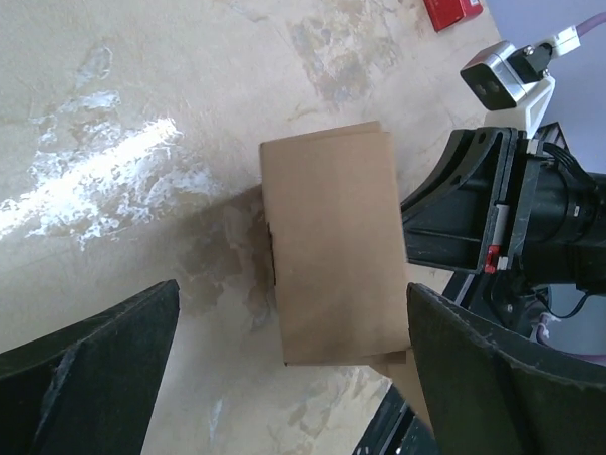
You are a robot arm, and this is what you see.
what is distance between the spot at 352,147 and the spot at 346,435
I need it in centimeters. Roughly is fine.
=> Around 24 centimeters, point to point.
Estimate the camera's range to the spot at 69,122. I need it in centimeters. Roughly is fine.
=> I'd estimate 22 centimeters.
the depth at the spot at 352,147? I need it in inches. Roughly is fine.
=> That's 7 inches.
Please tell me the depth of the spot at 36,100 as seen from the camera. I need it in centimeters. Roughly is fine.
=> The camera is 21 centimeters from the spot at 36,100.
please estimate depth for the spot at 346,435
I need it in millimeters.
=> 310 millimeters from the camera.
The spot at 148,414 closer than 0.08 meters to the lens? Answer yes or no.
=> no
